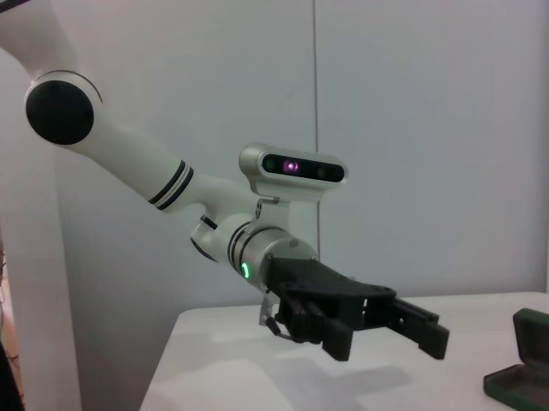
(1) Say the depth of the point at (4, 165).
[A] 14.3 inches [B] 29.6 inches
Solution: [B]
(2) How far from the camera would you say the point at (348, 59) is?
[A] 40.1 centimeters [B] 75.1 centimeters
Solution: [B]
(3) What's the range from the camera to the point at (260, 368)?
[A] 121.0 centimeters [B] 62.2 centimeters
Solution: [B]
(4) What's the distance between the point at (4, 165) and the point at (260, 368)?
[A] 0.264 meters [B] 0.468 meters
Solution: [B]
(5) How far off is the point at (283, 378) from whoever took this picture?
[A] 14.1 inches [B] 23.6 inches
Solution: [B]
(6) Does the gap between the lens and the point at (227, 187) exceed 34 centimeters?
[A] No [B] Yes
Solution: [B]
